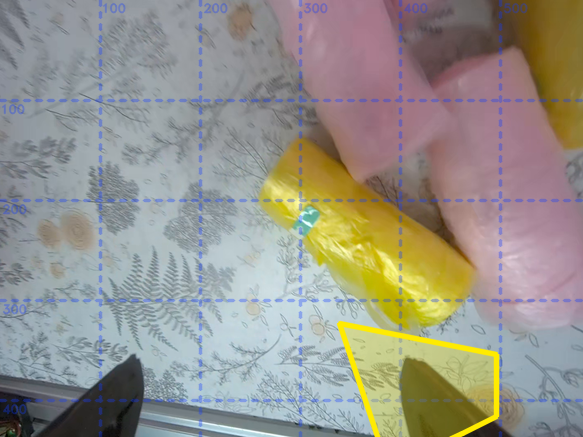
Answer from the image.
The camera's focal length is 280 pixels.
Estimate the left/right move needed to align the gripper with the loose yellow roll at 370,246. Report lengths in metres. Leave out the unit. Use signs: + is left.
-0.059
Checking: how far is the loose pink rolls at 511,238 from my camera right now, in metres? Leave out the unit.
0.145
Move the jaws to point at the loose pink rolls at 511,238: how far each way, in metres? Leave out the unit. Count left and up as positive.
(-0.126, +0.016)
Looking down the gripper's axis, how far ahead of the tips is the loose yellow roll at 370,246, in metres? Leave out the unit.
0.079
